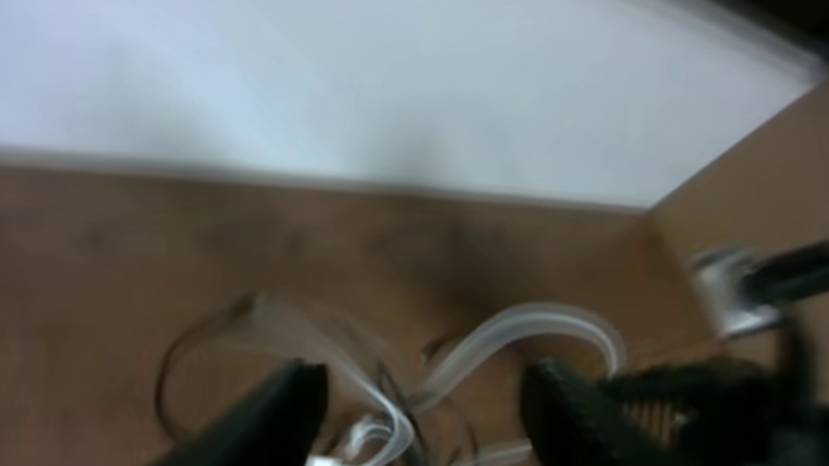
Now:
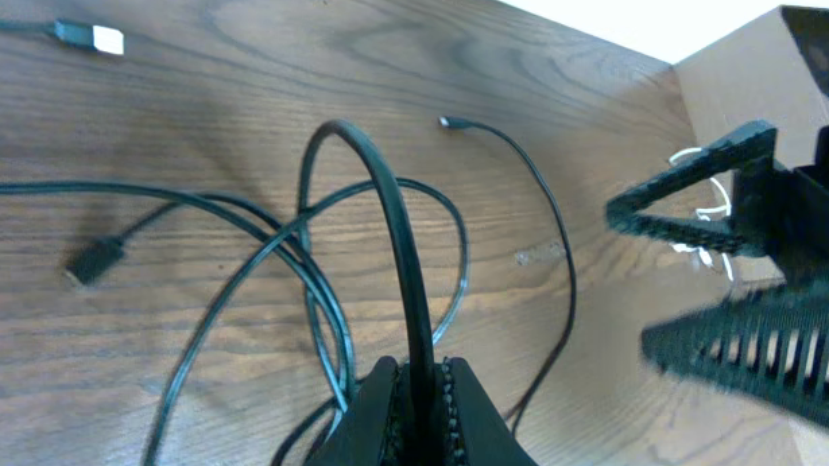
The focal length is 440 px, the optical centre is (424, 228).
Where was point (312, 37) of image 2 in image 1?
[349, 250]
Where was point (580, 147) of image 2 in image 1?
[554, 294]
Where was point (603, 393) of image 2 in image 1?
out of view
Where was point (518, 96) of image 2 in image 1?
[497, 264]
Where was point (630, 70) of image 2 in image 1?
[599, 226]
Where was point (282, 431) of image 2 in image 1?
out of view
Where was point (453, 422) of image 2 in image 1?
on the gripper
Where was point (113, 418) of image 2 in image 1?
out of view
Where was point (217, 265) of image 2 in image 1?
hidden
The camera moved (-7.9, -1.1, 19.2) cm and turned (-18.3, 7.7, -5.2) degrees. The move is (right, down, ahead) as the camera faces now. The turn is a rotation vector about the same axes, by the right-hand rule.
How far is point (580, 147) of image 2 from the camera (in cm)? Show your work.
Match in image 1: (554, 294)
Lens distortion: small
Corrected for the turn = (554, 294) rotated by (18.3, -7.7, 5.2) degrees = (491, 161)
Shift in x = 491 − 580 = -89 px
Pixels from centre = 491 − 424 = 67 px
Depth = (focal length × move right − pixels from centre × move ahead) ÷ shift = (440 × (-7.9) − 67 × 19.2) ÷ (-89) = (-3476 − 1286.4) ÷ (-89) = -4762.4 ÷ (-89) = 53.5 cm
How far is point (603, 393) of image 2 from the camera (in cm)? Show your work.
Match in image 1: out of view, so can't triangulate
Depth by eye ≈ 44.8 cm
